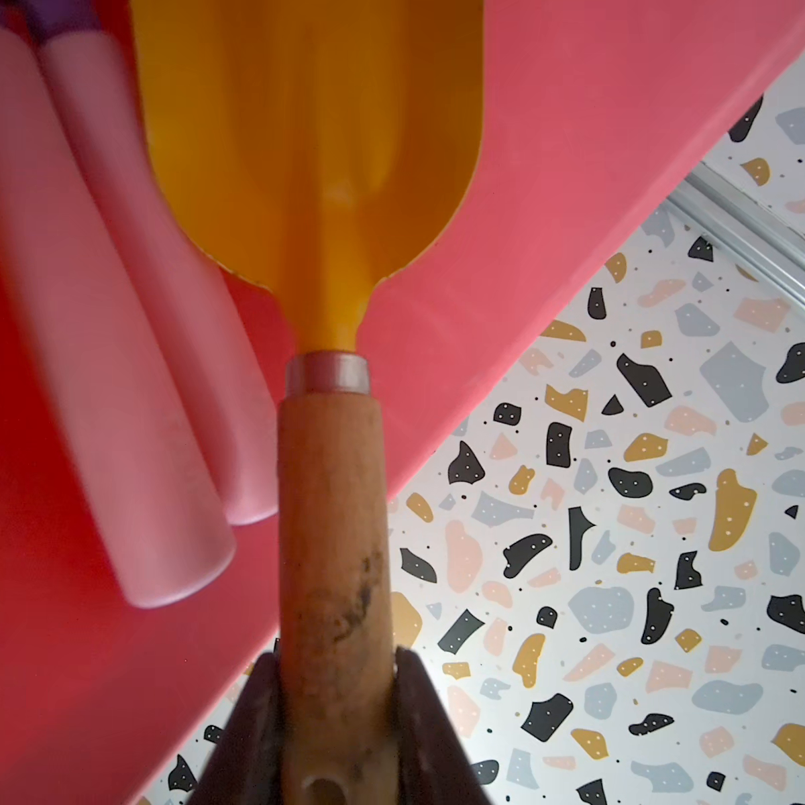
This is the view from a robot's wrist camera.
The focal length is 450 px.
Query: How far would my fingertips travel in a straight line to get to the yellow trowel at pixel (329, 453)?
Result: ~47 mm
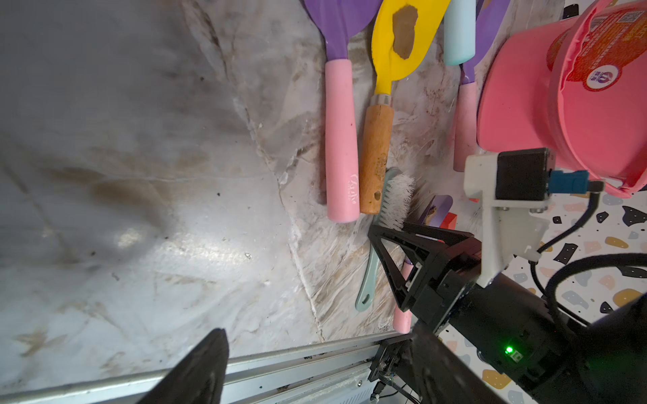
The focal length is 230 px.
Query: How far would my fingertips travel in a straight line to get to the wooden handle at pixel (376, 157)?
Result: ~130 mm
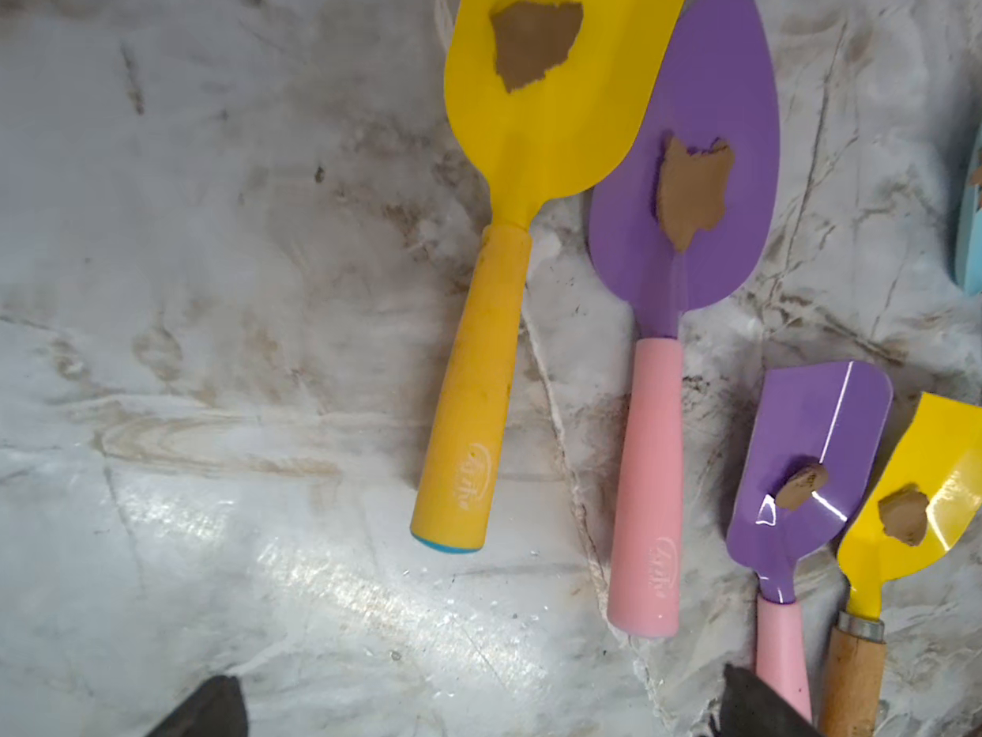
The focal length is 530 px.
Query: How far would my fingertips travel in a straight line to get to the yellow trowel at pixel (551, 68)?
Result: ~173 mm
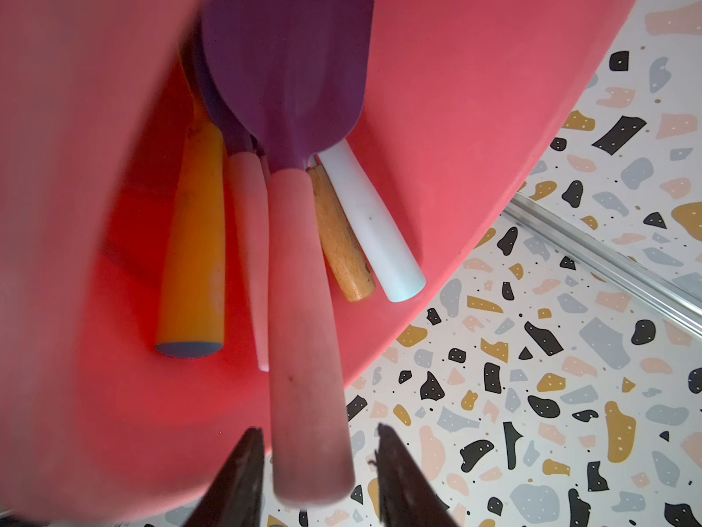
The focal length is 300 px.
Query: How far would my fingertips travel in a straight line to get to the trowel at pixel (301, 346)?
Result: ~30 mm
